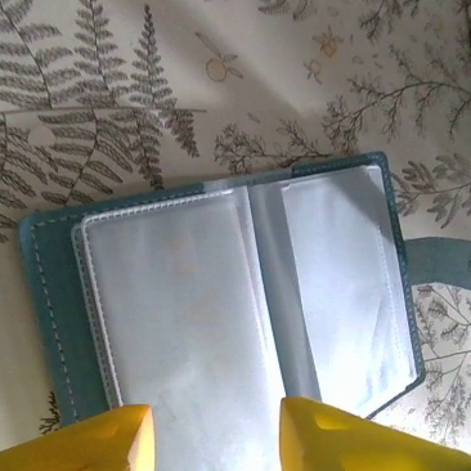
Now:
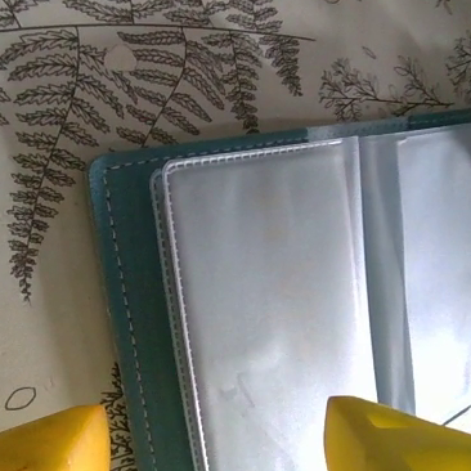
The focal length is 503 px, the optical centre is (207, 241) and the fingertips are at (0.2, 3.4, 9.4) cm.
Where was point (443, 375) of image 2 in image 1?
[347, 384]
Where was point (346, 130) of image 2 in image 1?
[239, 182]
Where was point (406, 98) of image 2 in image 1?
[289, 152]
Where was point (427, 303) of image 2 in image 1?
[325, 322]
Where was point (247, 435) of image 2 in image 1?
[173, 446]
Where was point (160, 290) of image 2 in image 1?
[86, 324]
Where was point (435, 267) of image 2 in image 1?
[328, 290]
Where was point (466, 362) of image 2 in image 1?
[367, 372]
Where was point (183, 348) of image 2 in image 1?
[109, 373]
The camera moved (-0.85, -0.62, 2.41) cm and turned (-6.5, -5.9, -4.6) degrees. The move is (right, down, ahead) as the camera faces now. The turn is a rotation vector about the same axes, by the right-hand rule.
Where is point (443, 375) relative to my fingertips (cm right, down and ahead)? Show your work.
In image 1: (347, 384)
Lens distortion: small
Without the rotation = (347, 384) rotated by (6.5, 5.9, 4.6) degrees = (390, 340)
Shift in x = 390 - 443 = -53 px
Pixels from centre = 390 - 207 = 183 px
Depth = (focal length * move right - pixels from centre * move ahead) / shift = (503 * (-0.85) - 183 * 2.41) / (-53) = (-427.55 - 441.03) / (-53) = -868.58 / (-53) = 16.4 cm
Right of the camera = (x - centre x) * depth / focal length = (443 - 207) * 16.4 / 503 = 7.7 cm
Down from the camera = (y - centre y) * depth / focal length = (375 - 241) * 16.4 / 503 = 4.4 cm
Offset = (right, down, depth) - fingertips = (7.7, 4.4, 16.4) - (0.2, 3.4, 9.4) = (7.5, 1.0, 7.0) cm
Would the fingertips close on that exact spot? no
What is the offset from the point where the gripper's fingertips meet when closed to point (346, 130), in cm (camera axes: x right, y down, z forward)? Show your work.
In image 1: (239, 182)
Lens distortion: small
Without the rotation = (239, 182) rotated by (6.5, 5.9, 4.6) degrees = (300, 127)
Shift in x = 300 - 346 = -46 px
Pixels from centre = 300 - 207 = 93 px
Depth = (focal length * move right - pixels from centre * move ahead) / shift = (503 * (-0.85) - 93 * 2.41) / (-46) = (-427.55 - 224.13) / (-46) = -651.68 / (-46) = 14.2 cm
Right of the camera = (x - centre x) * depth / focal length = (346 - 207) * 14.2 / 503 = 3.9 cm
Down from the camera = (y - centre y) * depth / focal length = (130 - 241) * 14.2 / 503 = -3.1 cm
Offset = (right, down, depth) - fingertips = (3.9, -3.1, 14.2) - (0.2, 3.4, 9.4) = (3.7, -6.5, 4.8) cm
Would the fingertips close on that exact spot? no
